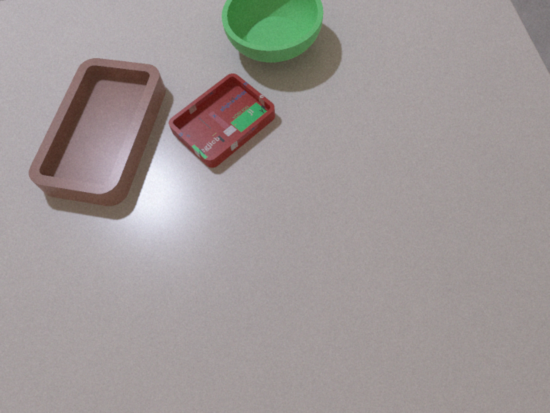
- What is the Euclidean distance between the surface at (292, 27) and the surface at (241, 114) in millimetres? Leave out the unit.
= 109
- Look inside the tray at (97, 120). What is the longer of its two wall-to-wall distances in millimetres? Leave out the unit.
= 117
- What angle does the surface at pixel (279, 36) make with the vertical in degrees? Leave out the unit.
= 90
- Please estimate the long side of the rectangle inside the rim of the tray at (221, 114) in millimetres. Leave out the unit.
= 71
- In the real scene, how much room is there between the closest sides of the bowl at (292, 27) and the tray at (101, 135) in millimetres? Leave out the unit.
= 69
